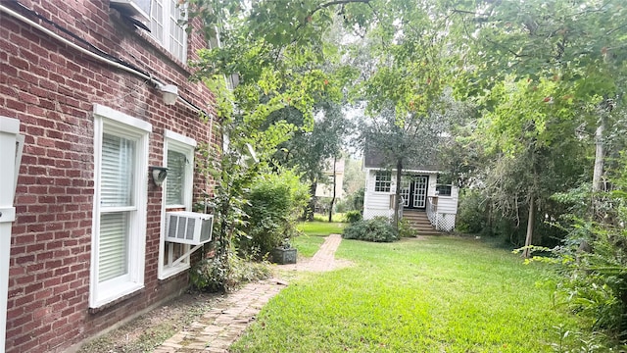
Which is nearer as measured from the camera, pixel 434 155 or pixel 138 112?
pixel 138 112

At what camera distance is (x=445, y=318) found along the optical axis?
16.3ft

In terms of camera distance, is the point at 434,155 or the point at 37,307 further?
the point at 434,155

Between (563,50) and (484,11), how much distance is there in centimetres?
98

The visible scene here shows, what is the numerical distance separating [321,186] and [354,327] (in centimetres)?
2776

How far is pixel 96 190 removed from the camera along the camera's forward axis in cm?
352

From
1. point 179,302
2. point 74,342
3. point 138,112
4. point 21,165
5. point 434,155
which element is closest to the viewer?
point 21,165

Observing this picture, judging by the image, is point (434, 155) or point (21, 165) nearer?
point (21, 165)

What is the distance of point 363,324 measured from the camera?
4613mm

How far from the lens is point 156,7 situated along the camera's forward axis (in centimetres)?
478

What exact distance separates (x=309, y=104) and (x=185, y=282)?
3.42m

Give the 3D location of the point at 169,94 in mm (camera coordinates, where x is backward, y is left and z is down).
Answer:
(-4457, 1766, -1007)

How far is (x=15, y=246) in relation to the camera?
2.65 m

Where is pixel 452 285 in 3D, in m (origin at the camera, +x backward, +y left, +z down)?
(-6.93, -2.65, 2.09)

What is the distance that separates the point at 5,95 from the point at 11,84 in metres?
0.10

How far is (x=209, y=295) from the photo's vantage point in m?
5.64

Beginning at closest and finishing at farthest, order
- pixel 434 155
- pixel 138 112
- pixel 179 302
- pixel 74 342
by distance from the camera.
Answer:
1. pixel 74 342
2. pixel 138 112
3. pixel 179 302
4. pixel 434 155

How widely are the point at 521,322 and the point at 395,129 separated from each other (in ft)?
33.2

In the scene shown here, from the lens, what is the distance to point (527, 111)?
6465 mm

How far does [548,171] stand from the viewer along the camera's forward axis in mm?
10602

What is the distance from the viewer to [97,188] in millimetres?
3529

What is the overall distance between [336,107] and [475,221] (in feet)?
27.4

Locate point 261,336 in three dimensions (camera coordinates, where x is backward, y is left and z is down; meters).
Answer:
(-4.12, 0.60, 1.82)
